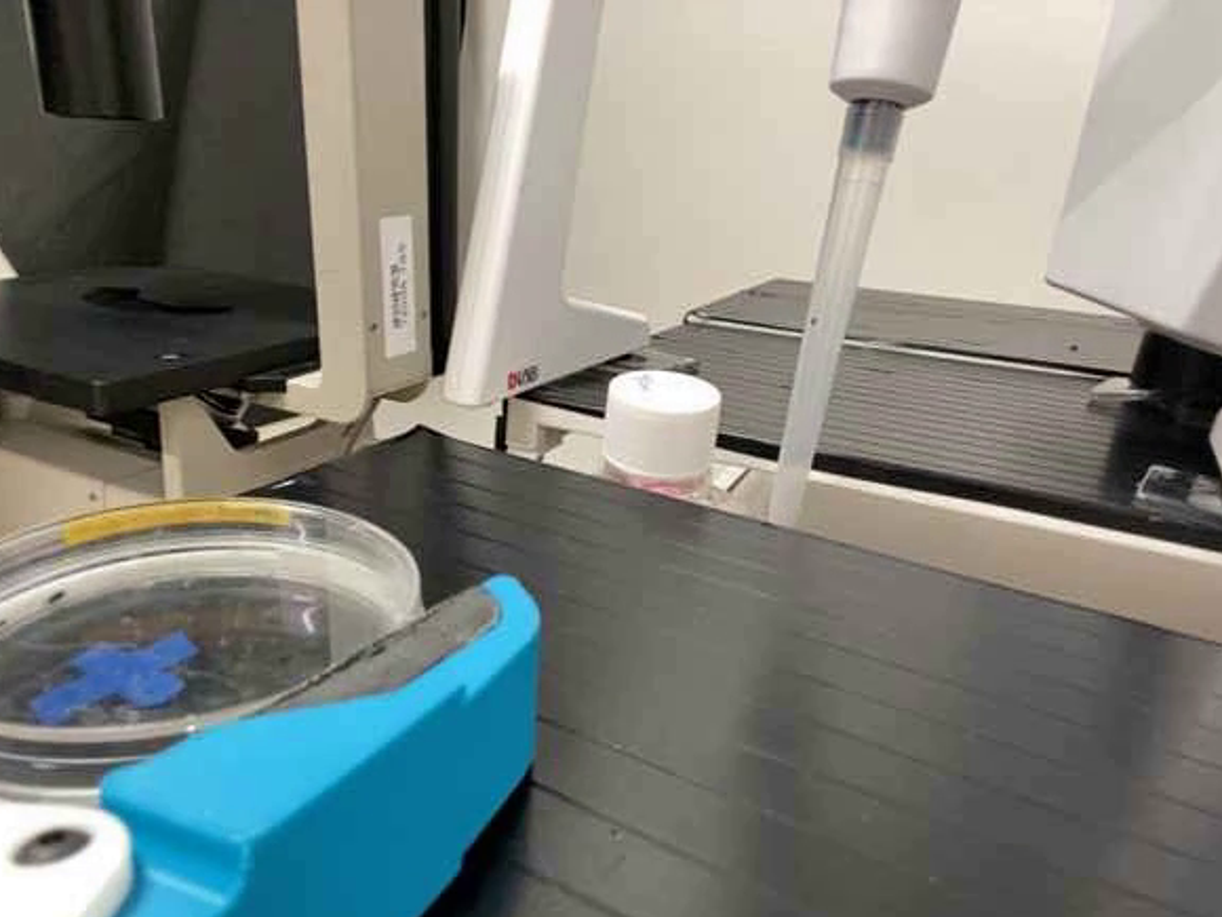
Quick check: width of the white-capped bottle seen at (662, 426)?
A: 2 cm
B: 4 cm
B: 4 cm
